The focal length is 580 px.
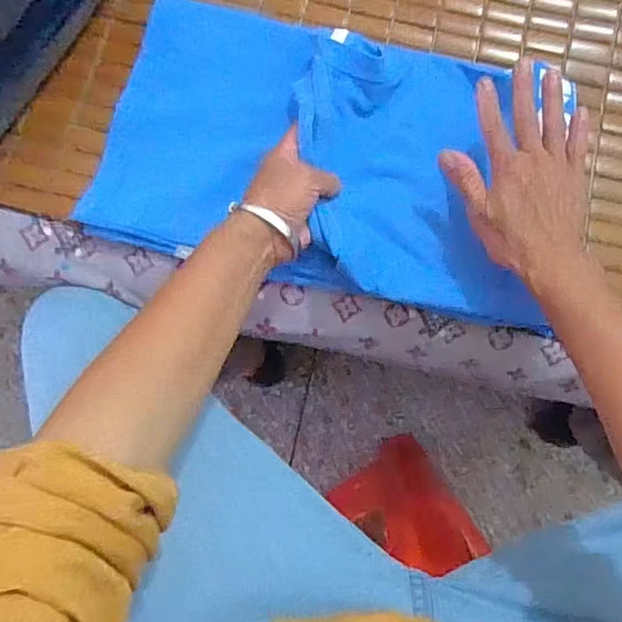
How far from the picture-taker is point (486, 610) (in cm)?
38.7

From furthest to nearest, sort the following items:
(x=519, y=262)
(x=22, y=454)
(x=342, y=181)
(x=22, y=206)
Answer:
(x=22, y=206)
(x=342, y=181)
(x=519, y=262)
(x=22, y=454)

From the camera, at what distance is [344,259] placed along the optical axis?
17.48 inches

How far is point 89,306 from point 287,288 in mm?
166

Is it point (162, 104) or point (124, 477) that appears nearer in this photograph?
point (124, 477)

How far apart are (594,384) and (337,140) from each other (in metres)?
0.26

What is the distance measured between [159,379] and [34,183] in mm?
272

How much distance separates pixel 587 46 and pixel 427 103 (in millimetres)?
176

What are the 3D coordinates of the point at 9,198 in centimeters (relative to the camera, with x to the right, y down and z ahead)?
(-24.9, -9.6, 50.6)

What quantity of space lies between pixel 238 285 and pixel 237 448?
137 mm

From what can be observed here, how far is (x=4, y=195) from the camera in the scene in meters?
0.51

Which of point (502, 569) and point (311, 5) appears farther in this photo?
point (311, 5)

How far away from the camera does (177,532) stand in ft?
1.34

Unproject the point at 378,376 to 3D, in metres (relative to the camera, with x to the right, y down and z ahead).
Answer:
(0.108, 0.101, 0.911)

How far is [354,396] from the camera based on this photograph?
0.92m

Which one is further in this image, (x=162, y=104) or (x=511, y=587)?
(x=162, y=104)

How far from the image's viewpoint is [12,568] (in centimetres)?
25.1

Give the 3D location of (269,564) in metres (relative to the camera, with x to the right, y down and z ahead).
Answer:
(-0.026, 0.170, 0.405)

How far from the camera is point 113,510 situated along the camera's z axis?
28.2 cm

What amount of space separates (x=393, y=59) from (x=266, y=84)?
112 millimetres

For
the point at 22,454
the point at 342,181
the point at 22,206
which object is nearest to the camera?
the point at 22,454

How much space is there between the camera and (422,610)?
0.39m

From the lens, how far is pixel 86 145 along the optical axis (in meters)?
0.52
